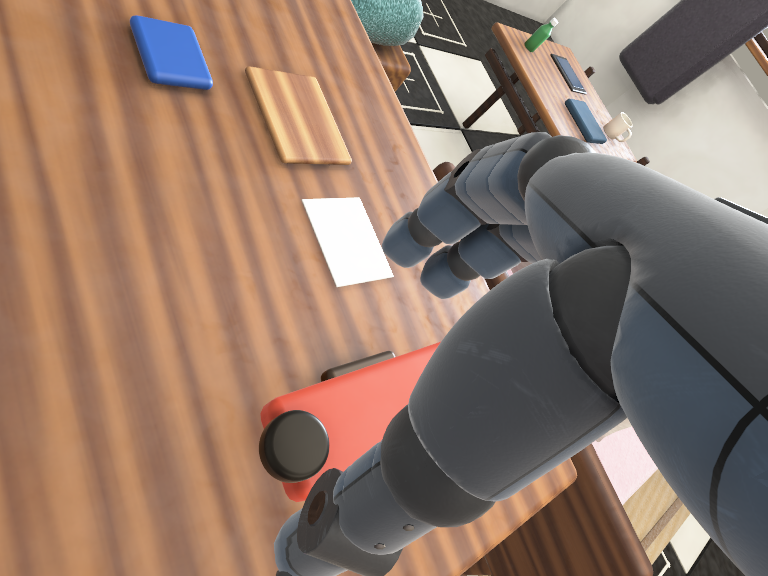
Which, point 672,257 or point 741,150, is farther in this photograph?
point 741,150

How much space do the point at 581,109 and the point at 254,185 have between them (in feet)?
5.799

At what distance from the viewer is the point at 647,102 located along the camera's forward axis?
11.195 ft

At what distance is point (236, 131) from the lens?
65.0 cm

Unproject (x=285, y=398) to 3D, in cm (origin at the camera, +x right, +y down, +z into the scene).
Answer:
(-5.7, 6.4, 28.9)

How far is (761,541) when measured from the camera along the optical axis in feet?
0.157

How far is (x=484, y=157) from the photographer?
0.138m

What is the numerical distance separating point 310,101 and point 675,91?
3.390m

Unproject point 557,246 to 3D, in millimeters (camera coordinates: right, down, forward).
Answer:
(30, -7, 87)

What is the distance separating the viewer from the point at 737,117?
10.454 ft

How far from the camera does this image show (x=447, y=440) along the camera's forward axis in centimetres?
7.9

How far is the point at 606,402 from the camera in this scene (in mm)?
69

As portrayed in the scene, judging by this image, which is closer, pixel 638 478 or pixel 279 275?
pixel 279 275

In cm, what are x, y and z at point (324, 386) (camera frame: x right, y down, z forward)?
(-3.6, 6.0, 30.4)

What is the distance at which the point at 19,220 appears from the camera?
0.456 meters

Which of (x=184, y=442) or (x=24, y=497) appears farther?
(x=184, y=442)

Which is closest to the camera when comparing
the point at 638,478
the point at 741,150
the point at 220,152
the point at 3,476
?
the point at 3,476

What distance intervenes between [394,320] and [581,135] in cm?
163.3

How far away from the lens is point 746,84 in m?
3.129

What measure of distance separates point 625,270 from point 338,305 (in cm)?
56.2

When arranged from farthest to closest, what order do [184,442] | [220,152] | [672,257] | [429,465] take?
[220,152], [184,442], [429,465], [672,257]

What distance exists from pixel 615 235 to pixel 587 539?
114.8 centimetres

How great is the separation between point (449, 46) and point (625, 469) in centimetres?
241.0
